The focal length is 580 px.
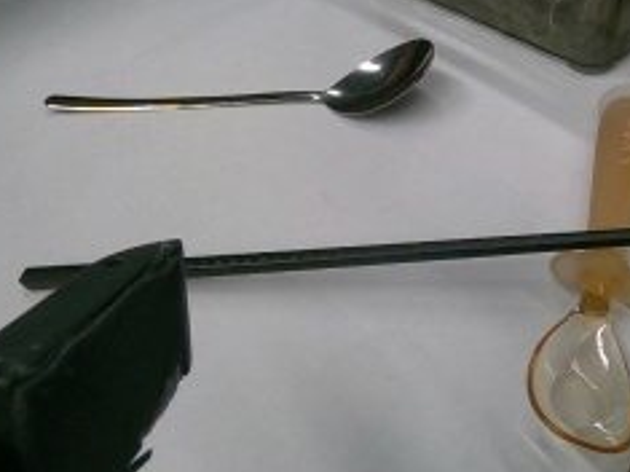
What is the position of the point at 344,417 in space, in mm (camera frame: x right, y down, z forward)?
(8, 47, 153)

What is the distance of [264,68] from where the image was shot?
0.28 meters

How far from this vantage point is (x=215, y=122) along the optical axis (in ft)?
0.83

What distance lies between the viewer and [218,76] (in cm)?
27.9

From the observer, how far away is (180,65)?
0.963 feet

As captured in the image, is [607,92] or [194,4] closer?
[607,92]

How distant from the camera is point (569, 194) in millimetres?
181

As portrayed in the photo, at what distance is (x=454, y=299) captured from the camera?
167mm

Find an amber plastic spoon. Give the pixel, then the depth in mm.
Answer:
(591, 360), 139 mm

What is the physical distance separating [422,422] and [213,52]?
0.22 m

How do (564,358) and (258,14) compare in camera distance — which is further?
(258,14)

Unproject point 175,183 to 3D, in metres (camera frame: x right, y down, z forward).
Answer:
(-0.052, -0.020, 0.233)

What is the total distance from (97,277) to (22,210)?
0.19 meters

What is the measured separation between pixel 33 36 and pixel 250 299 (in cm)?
25.4

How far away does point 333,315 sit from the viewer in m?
0.17

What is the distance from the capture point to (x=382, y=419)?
150 mm

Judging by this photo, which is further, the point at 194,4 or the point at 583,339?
the point at 194,4

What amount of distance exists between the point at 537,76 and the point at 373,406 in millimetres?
151
